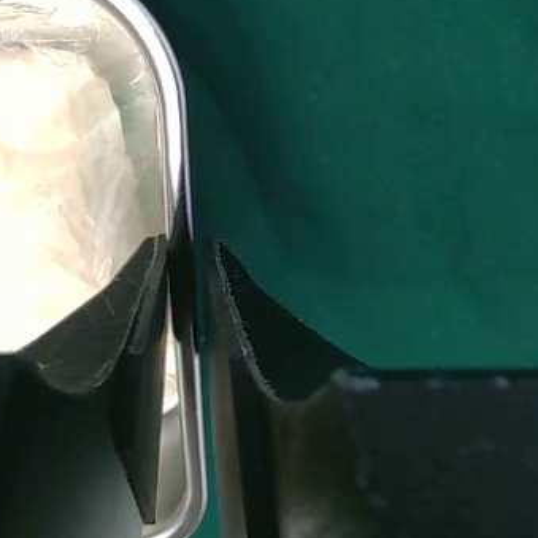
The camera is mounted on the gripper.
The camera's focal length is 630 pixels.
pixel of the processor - not in frame
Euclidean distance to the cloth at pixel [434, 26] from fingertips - 7.9 centimeters
